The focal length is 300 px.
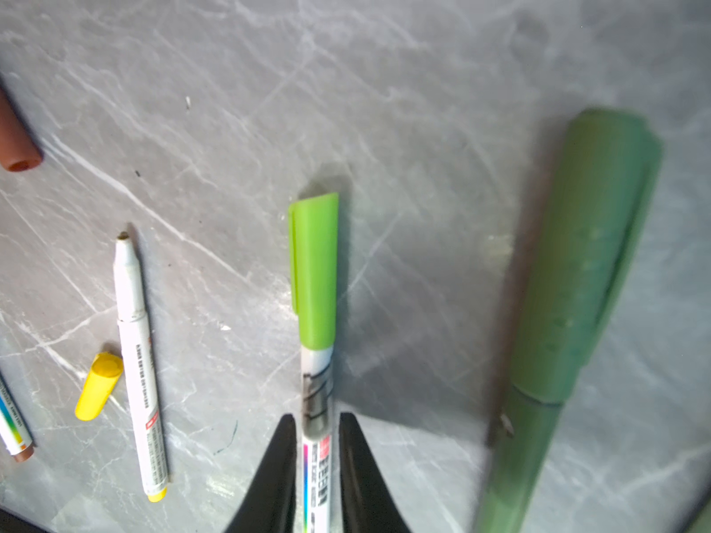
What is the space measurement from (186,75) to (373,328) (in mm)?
86

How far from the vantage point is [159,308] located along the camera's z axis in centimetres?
10.7

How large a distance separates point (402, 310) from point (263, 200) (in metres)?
0.050

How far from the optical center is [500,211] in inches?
2.97

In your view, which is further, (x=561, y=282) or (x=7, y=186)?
(x=7, y=186)

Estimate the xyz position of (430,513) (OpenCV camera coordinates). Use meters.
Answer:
(0.026, 0.083, 0.114)

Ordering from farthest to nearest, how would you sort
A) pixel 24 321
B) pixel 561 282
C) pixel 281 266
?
pixel 24 321 → pixel 281 266 → pixel 561 282

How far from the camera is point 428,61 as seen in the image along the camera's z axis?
0.067 m

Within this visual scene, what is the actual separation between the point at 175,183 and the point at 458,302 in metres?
0.091

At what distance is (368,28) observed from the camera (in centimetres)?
6.6

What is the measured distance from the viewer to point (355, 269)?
87mm

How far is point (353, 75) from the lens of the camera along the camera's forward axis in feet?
0.230

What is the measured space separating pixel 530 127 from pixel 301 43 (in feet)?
0.181

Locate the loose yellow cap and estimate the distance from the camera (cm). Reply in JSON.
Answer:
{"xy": [98, 387], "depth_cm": 11.5}

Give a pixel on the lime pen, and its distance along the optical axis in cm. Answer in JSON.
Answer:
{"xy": [316, 369], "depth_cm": 9.0}

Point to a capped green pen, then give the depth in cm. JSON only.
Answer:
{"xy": [579, 300], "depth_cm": 6.9}

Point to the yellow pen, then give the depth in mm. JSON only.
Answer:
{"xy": [138, 360], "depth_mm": 109}

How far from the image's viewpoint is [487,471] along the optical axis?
103mm

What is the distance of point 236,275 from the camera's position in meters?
0.095

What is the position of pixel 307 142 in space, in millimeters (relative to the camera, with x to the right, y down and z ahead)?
(-13, -31, 77)
